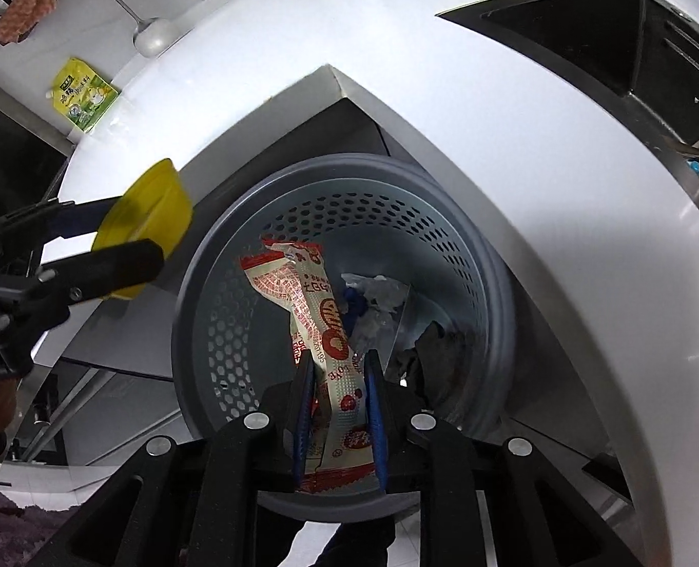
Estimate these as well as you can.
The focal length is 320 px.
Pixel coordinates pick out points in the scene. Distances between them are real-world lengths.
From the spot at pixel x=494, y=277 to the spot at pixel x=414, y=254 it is 15.7 cm.
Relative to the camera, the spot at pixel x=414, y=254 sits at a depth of 31.7 cm.
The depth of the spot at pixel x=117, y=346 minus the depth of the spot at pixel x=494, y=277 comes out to 19.5 cm.
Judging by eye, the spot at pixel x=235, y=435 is 6.8 cm from the camera.
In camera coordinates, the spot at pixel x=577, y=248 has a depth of 9.5 cm.
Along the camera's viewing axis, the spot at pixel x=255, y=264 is 14.2 cm out.
